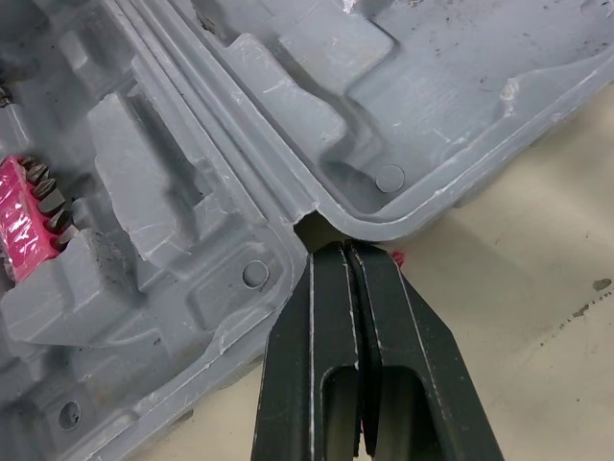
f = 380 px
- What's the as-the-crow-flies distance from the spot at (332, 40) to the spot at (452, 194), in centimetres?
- 6.8 cm
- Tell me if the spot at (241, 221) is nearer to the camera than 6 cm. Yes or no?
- no
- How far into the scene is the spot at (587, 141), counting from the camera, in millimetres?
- 93 mm
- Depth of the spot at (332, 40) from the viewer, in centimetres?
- 11.8 cm
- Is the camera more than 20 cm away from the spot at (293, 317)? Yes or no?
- no
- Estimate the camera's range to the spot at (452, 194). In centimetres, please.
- 8.0 cm
